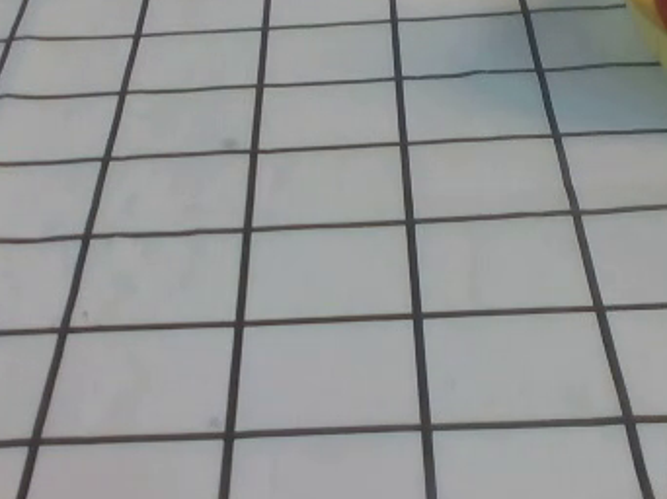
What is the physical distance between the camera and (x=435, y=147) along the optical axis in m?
0.372

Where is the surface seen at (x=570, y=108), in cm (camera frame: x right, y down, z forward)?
(7.7, -4.6, 38.4)

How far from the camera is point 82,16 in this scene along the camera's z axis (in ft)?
1.463

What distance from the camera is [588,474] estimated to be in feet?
0.892

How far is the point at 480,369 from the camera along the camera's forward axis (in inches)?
11.76

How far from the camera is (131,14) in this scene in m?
0.444

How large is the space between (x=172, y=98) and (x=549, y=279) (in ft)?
0.494

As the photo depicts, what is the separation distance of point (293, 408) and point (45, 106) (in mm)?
166

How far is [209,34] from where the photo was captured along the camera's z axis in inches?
17.00

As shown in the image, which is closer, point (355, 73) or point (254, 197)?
point (254, 197)

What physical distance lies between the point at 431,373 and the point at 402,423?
0.71 inches

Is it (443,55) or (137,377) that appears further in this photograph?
(443,55)

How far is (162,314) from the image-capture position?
32.1cm

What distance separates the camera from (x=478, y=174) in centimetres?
36.0

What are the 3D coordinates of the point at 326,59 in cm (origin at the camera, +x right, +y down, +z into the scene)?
(-0.2, -6.7, 41.5)

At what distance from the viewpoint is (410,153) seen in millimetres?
371

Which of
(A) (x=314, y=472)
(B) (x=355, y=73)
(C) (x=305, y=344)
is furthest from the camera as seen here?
(B) (x=355, y=73)

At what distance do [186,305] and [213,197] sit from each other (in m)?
0.047

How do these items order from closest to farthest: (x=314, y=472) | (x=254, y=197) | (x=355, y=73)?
1. (x=314, y=472)
2. (x=254, y=197)
3. (x=355, y=73)

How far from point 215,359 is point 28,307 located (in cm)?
5.9

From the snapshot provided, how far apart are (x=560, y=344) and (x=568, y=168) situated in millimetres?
75

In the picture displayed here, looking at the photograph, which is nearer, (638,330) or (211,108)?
(638,330)

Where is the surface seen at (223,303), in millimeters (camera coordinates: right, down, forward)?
(-30, 15, 323)
